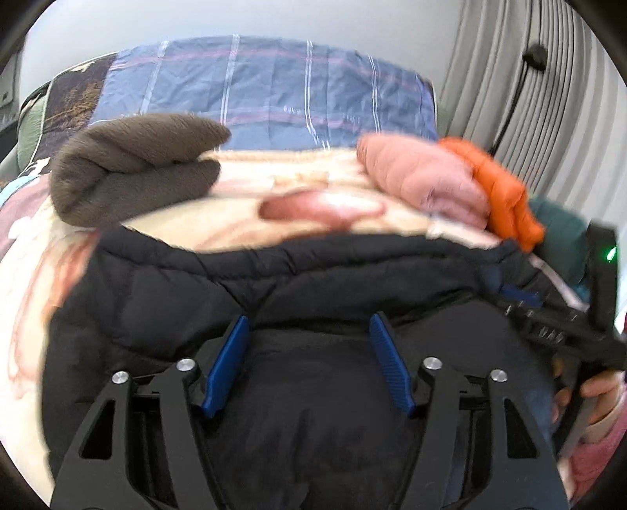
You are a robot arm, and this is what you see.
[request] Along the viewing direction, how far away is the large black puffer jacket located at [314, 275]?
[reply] 145 millimeters
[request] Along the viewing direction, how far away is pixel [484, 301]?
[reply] 152 millimeters
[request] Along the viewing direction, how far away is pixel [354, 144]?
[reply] 784 millimeters
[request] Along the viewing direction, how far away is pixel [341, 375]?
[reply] 103 millimeters
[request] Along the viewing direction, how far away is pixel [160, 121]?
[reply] 222 millimeters
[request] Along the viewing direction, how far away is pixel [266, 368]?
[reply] 106 millimeters
